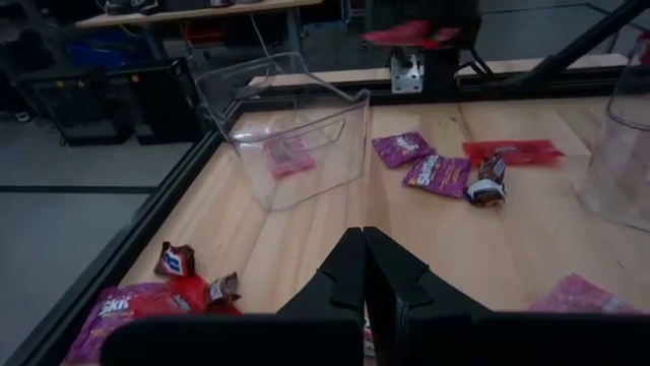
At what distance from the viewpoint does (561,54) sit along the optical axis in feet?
1.65

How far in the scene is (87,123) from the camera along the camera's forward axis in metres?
2.37

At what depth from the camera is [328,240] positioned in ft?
1.14

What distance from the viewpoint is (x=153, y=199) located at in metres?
0.42

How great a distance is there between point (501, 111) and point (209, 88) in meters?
0.46

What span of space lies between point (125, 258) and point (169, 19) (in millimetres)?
2313

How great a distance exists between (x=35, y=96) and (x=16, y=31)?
87.7 centimetres

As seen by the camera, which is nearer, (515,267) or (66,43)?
(515,267)

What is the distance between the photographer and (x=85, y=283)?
317 millimetres

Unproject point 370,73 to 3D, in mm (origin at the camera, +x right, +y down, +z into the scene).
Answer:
(91, -238, 699)

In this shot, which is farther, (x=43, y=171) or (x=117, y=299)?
(x=43, y=171)

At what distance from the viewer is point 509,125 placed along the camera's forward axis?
48.2 centimetres

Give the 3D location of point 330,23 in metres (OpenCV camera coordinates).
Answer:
(0.034, -1.678, 3.397)

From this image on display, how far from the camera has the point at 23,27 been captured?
2.79 m

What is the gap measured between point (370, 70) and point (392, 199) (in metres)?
0.42

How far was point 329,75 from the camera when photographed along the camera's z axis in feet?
2.36

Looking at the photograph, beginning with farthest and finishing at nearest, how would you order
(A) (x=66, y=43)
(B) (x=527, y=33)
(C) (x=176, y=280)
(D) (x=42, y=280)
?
(B) (x=527, y=33) → (A) (x=66, y=43) → (D) (x=42, y=280) → (C) (x=176, y=280)

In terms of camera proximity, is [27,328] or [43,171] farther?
[43,171]

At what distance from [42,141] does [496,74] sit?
10.746 ft

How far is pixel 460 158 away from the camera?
420 millimetres

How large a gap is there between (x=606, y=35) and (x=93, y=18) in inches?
118.15

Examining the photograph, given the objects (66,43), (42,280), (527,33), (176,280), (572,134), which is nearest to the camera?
(176,280)

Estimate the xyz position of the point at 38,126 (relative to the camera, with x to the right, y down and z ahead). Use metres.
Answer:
(-2.522, -0.516, 2.836)
